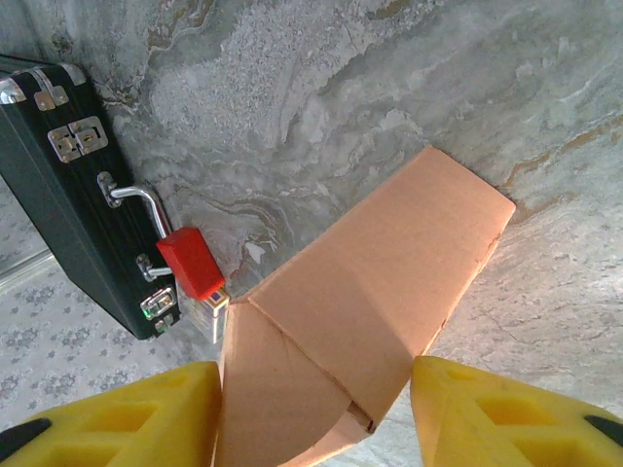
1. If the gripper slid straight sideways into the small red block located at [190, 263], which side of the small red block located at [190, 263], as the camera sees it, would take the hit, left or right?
right
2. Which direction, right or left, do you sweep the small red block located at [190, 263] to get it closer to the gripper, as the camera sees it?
right
